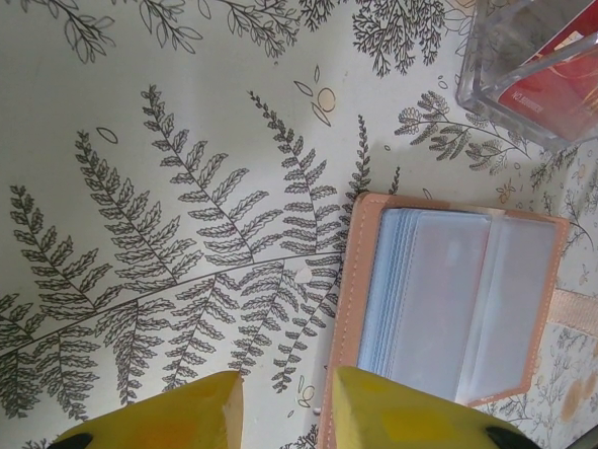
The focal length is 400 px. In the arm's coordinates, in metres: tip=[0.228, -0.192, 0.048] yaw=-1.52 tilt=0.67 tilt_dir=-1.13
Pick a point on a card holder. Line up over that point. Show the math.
Card holder: pixel (446, 289)
Spot straight below the gripper: (220, 337)
Gap right in the picture ≈ 0.096 m
Gap up in the picture ≈ 0.000 m
Picture right, in the arm's axes = (cos(yaw), sin(yaw)) = (cos(-1.52), sin(-1.52)) = (0.051, -0.999)
Picture up, in the arm's axes = (-sin(yaw), cos(yaw)) = (0.999, 0.051)
Move = gap right * picture right + gap up * picture up = 0.096 * (0.051, -0.999) + 0.000 * (0.999, 0.051) = (0.005, -0.096) m
Goal = tip + move = (0.228, -0.192) + (0.005, -0.096) = (0.233, -0.288) m
Distance to move = sqrt(0.005^2 + (-0.096)^2) = 0.096 m
Lined up already (within 0.02 m)? 0.096 >= 0.02, so no
